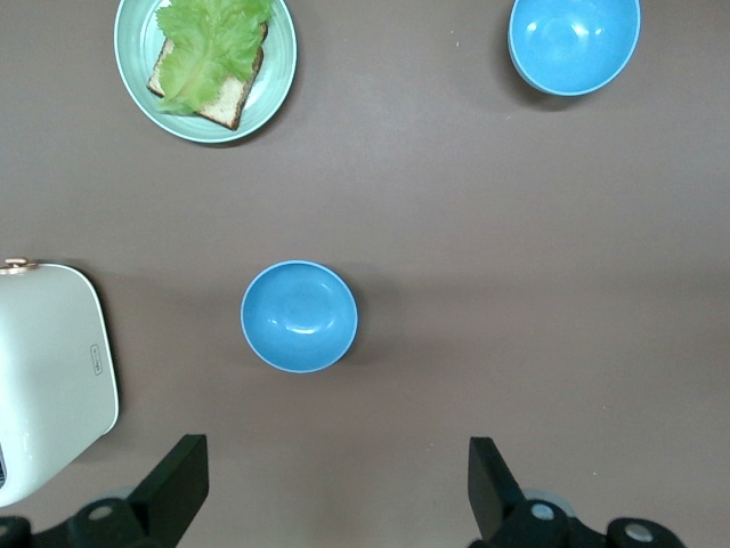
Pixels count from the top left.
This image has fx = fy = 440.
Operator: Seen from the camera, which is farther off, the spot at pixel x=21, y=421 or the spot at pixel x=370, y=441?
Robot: It's the spot at pixel x=370, y=441.
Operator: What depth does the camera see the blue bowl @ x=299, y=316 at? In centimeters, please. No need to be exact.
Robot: 56 centimetres, roughly.
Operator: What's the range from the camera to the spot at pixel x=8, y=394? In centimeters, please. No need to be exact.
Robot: Depth: 40 centimetres.
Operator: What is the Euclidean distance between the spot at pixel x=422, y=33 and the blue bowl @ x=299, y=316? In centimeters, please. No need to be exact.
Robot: Close to 36 centimetres.
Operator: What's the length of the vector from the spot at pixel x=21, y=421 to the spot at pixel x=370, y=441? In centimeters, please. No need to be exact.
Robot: roughly 39 centimetres
